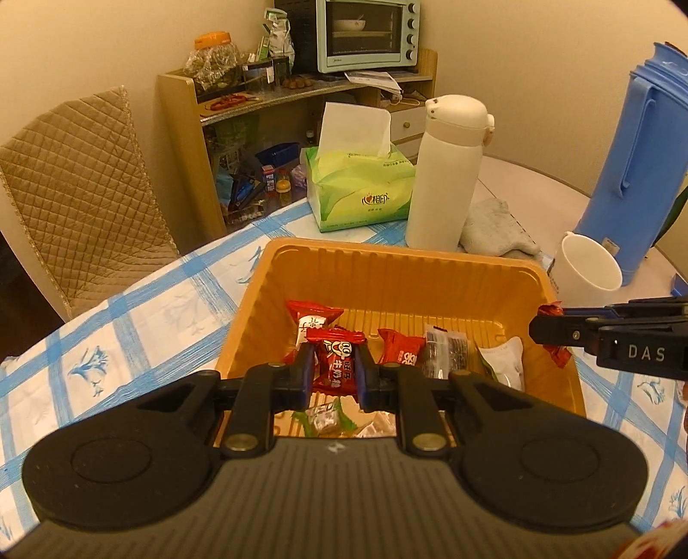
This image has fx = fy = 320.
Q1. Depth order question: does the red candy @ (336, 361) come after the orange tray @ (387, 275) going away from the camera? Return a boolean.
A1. false

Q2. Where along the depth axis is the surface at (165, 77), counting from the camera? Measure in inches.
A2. 26.9 inches

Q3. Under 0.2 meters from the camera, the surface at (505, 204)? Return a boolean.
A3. false

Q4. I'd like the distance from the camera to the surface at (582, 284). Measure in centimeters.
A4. 23.6 centimeters

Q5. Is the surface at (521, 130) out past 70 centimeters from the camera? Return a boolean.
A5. true

